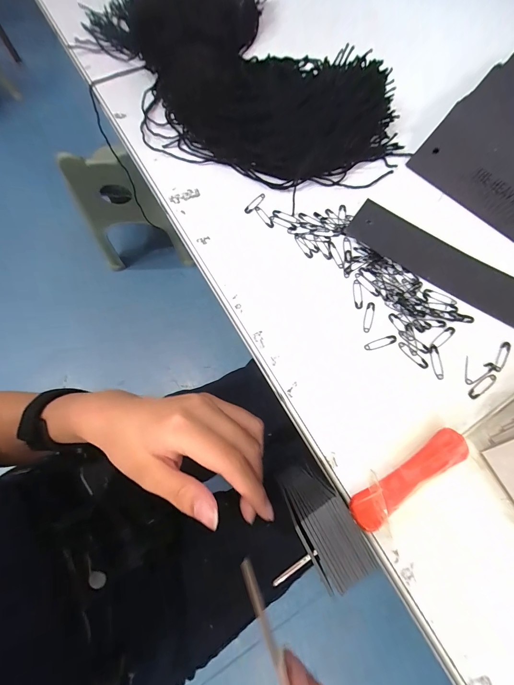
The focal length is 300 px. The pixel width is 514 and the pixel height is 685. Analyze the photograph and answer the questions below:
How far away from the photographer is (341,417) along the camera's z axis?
0.514 feet

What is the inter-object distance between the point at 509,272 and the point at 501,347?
52mm

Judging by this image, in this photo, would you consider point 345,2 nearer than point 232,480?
No

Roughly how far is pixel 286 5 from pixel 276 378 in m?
0.331

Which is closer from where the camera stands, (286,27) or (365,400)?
(365,400)

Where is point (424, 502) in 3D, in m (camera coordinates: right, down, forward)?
(0.079, 0.076, 0.141)

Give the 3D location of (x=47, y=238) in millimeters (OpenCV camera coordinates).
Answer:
(-817, -405, 1163)

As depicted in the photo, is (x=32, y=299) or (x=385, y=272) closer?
(x=385, y=272)

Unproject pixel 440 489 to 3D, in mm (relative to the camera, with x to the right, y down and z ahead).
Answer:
(88, 70, 143)

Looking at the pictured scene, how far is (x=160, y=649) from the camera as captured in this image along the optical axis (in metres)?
0.343

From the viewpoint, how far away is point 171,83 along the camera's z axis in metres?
0.212

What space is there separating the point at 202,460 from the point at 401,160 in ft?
0.784

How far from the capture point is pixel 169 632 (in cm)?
34.6

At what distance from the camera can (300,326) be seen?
169mm

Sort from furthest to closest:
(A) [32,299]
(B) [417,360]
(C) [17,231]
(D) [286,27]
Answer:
(A) [32,299], (C) [17,231], (D) [286,27], (B) [417,360]

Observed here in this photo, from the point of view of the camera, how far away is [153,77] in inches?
8.70

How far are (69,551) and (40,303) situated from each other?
1.388 meters

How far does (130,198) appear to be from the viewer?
0.754 metres

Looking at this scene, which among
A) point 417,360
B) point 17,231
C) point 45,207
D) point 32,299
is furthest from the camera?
point 32,299

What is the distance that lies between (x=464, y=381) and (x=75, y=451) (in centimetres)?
30.9

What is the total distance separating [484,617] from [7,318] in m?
1.779

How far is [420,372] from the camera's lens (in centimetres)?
16.2

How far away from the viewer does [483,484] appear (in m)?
0.144
